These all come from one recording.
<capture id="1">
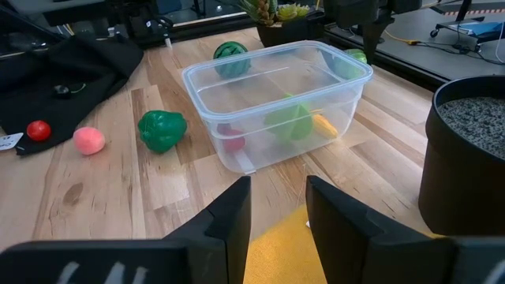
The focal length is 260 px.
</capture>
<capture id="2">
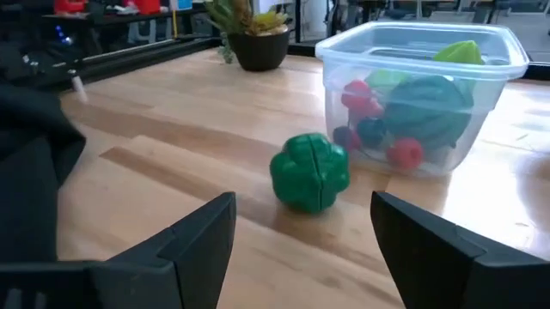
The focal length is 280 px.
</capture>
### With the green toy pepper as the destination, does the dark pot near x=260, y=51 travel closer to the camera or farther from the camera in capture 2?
closer

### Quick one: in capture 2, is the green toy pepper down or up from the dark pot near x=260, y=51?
down

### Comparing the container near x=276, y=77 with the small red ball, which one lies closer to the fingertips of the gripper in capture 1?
container

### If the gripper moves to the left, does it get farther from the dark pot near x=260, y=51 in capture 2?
No.

